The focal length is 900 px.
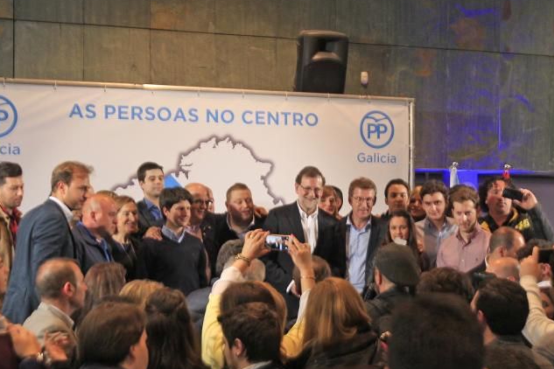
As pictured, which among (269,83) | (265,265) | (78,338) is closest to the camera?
(78,338)

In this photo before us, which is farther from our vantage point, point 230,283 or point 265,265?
point 265,265

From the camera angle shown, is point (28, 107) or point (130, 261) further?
point (28, 107)

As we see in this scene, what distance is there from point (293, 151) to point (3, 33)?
106 inches

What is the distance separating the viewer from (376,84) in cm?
866

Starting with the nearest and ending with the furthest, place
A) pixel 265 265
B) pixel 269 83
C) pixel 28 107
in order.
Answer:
pixel 265 265 → pixel 28 107 → pixel 269 83

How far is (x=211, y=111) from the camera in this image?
7.40 meters

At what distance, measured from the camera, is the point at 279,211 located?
6084mm

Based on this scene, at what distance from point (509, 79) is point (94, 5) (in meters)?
4.09

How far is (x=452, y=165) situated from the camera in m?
8.52

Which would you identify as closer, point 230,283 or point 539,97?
point 230,283

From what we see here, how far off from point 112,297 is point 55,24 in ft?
18.0

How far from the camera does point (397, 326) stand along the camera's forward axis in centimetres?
148

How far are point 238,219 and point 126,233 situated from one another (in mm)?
1105

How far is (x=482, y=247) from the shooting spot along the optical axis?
564 cm

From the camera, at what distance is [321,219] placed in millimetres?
6105

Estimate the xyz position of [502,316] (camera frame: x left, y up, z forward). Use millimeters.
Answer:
(-724, -422, 2840)

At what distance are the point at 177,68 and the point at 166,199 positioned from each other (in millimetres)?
3092

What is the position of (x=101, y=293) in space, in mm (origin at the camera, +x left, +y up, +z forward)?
(711, -443, 3667)

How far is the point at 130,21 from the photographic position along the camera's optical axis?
26.7 ft

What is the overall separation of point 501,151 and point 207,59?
303 cm

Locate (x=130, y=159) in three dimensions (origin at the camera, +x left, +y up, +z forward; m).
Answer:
(1.15, 0.19, 7.13)

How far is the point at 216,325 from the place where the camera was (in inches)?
123
